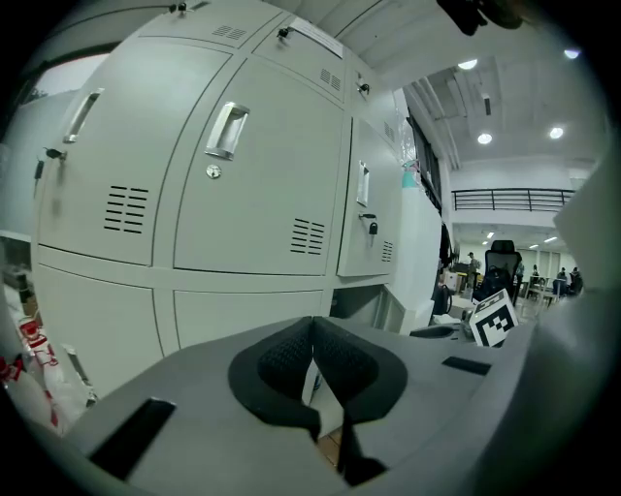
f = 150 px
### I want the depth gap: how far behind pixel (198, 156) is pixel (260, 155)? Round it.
5 cm

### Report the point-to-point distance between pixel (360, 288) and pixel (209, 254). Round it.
56 cm

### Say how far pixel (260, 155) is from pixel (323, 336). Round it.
26 cm

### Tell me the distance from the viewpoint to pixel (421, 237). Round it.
49 cm

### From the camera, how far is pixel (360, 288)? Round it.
58 cm

